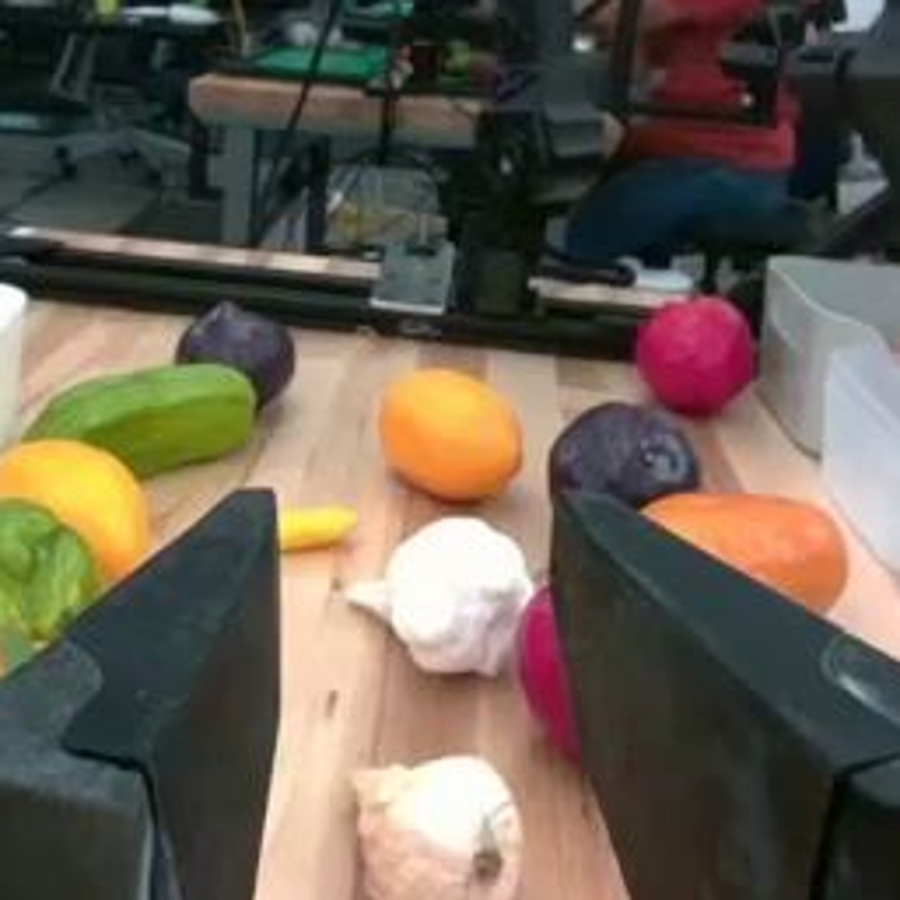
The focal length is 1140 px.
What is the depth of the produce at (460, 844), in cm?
30.4
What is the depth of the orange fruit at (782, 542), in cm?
41.1
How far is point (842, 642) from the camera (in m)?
0.07
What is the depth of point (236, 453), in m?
0.58
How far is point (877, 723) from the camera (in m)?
0.06
